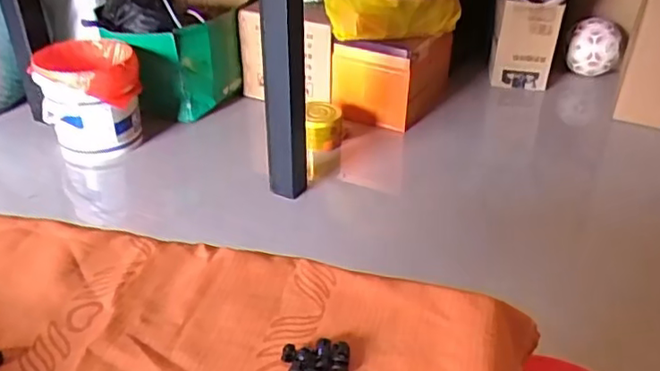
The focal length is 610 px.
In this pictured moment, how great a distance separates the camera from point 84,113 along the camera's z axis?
5.340ft

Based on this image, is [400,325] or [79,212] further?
[79,212]

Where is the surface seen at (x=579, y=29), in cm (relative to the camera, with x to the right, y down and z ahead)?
(98.4, -61.8, 238.9)

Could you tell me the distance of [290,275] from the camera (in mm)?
557

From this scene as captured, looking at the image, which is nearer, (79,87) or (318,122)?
(79,87)

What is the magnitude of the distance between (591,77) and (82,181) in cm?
192.3

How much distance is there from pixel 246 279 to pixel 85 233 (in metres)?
0.175

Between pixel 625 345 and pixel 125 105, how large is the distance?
1.737 meters

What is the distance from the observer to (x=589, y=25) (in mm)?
2401

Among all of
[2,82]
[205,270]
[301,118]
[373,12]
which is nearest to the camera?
[205,270]

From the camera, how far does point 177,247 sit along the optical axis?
592mm

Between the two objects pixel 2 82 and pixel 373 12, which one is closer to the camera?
pixel 373 12

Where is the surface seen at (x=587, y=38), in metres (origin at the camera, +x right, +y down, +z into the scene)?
(1.029, -0.586, 2.418)

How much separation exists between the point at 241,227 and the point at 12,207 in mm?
767

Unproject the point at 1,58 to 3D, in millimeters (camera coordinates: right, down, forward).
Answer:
(-964, -372, 1843)

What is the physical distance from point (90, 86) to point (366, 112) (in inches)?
31.61

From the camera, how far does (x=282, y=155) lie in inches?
59.59

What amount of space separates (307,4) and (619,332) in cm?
147.2

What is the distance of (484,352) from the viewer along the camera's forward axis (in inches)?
19.07

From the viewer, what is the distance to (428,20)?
6.289 ft

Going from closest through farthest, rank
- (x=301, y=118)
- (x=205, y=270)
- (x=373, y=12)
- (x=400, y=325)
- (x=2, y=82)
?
1. (x=400, y=325)
2. (x=205, y=270)
3. (x=301, y=118)
4. (x=373, y=12)
5. (x=2, y=82)

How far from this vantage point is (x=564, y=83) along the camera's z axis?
2.407m

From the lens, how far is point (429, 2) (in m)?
1.861
